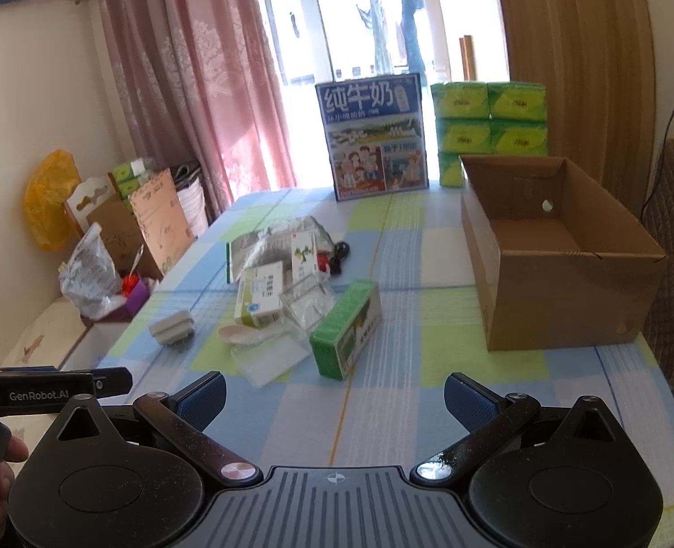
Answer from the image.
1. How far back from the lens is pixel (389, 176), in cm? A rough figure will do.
Pixel (389, 176) sits about 74 centimetres away.
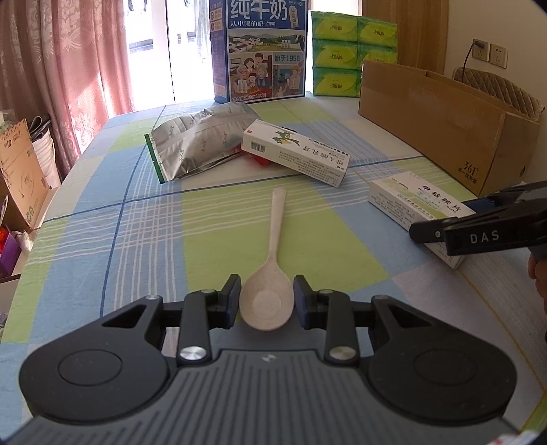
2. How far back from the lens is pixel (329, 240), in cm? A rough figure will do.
Pixel (329, 240) sits about 21 centimetres away.
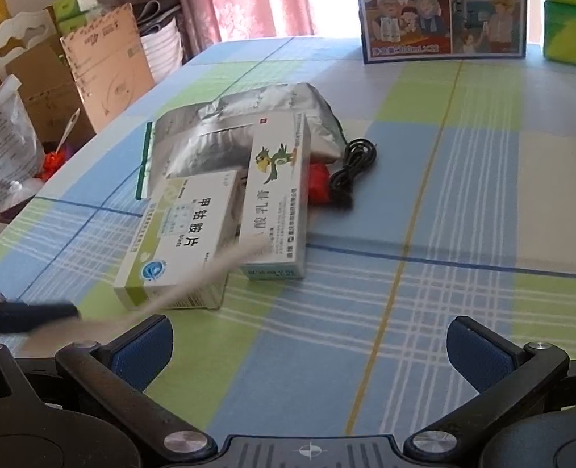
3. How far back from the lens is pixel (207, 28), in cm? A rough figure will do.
Pixel (207, 28) sits about 150 centimetres away.
